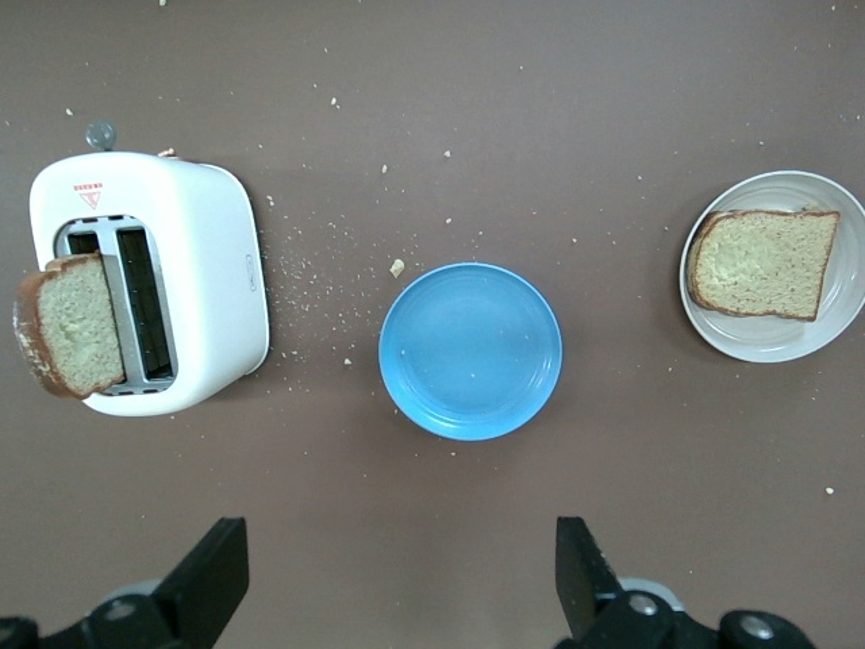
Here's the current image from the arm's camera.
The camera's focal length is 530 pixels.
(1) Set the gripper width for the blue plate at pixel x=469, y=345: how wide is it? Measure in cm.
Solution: Maybe 19.7 centimetres.
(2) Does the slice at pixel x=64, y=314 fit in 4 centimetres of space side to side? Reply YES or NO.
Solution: NO.
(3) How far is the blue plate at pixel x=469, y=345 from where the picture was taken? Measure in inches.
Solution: I'd say 23.1 inches.
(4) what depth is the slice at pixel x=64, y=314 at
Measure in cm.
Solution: I'd estimate 38.9 centimetres.
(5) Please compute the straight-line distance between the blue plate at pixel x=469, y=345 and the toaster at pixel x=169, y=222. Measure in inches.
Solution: About 12.6 inches apart.
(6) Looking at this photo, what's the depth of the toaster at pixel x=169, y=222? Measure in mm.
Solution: Depth: 420 millimetres.
